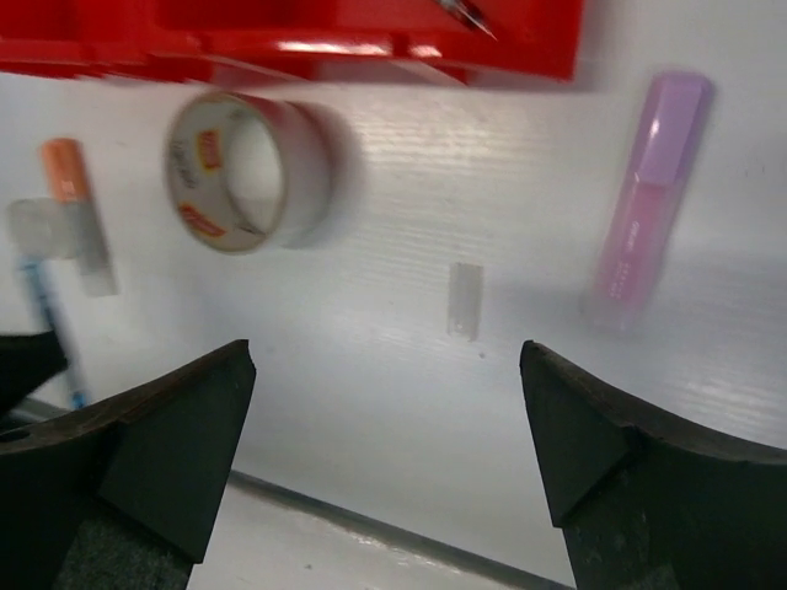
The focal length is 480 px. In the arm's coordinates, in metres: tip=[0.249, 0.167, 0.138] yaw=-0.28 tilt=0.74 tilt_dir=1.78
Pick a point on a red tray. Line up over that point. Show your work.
Red tray: at (154, 39)
Spot straight below the gripper: (487, 278)
Offset right in the picture ≈ -0.128 m
Offset up in the picture ≈ 0.112 m
Picture right, in the arm's axes = (cos(yaw), sin(yaw)) = (cos(-0.28), sin(-0.28)) = (0.961, -0.276)
Picture up, in the arm's axes = (-sin(yaw), cos(yaw)) = (0.276, 0.961)
Move = offset right * picture right + offset up * picture up = -0.128 * (0.961, -0.276) + 0.112 * (0.276, 0.961) = (-0.092, 0.143) m
New position = tip + move = (0.249, 0.167) + (-0.092, 0.143) = (0.157, 0.310) m
Length of the move = sqrt((-0.092)^2 + 0.143^2) = 0.170 m
Lined up already (within 0.02 m)? 0.170 >= 0.02, so no
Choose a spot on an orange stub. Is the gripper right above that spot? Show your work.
Orange stub: at (62, 154)
Spot straight below the gripper: (487, 278)
Offset right in the picture ≈ -0.306 m
Offset up in the picture ≈ 0.070 m
Picture right, in the arm's axes = (cos(yaw), sin(yaw)) = (cos(-0.28), sin(-0.28)) = (0.961, -0.276)
Picture up, in the arm's axes = (-sin(yaw), cos(yaw)) = (0.276, 0.961)
Move = offset right * picture right + offset up * picture up = -0.306 * (0.961, -0.276) + 0.070 * (0.276, 0.961) = (-0.275, 0.152) m
New position = tip + move = (0.249, 0.167) + (-0.275, 0.152) = (-0.026, 0.319) m
Length of the move = sqrt((-0.275)^2 + 0.152^2) = 0.314 m
Lined up (within 0.02 m)? 0.314 >= 0.02, so no
